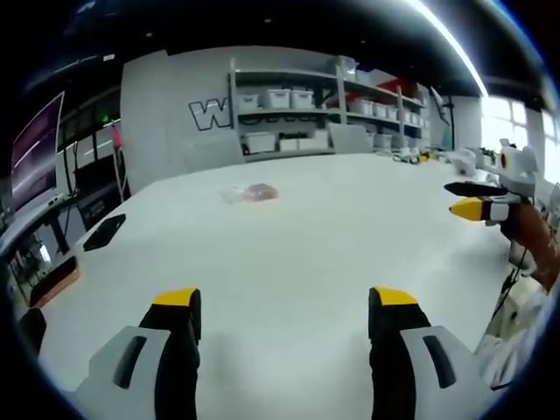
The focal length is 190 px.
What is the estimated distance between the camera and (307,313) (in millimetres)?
136

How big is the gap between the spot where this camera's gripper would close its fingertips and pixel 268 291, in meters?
0.05

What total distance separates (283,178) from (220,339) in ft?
1.77

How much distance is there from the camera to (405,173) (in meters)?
0.63

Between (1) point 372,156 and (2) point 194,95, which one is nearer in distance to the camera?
(1) point 372,156

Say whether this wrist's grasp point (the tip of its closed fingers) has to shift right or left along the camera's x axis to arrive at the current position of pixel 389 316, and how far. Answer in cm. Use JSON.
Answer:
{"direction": "right", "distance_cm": 5.6}

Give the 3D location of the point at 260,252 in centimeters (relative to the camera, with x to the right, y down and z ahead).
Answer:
(-2.8, 5.3, 22.8)

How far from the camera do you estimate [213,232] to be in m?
0.29

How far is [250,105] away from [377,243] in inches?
91.25

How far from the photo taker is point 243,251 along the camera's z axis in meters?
0.23

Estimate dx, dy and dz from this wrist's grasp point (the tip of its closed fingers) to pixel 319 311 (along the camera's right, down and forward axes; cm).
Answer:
(3.3, 3.4, 1.2)

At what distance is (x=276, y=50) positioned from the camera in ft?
7.09

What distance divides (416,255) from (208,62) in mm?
3126

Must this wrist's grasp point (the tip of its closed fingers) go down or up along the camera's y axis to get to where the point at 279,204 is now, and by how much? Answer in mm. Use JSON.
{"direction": "up", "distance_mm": 62}

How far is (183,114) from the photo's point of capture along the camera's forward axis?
2101 mm

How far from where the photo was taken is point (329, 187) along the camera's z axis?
1.584 ft

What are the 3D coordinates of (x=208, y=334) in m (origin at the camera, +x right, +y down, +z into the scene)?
(-0.059, 0.100, 0.116)

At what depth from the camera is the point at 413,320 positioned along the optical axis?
0.200 feet

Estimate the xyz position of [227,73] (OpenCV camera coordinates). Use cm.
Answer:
(-83.0, -204.1, 212.6)

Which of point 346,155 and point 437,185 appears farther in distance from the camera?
point 346,155

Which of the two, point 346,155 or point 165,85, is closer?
point 346,155

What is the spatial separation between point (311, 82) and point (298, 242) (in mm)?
2910

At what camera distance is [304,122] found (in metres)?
2.77

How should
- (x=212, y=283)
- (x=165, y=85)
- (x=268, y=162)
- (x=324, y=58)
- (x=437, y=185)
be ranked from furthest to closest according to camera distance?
(x=324, y=58), (x=165, y=85), (x=268, y=162), (x=437, y=185), (x=212, y=283)

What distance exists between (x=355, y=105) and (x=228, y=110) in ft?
6.63

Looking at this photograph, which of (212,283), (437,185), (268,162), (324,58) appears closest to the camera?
(212,283)

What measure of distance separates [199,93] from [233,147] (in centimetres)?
165.4
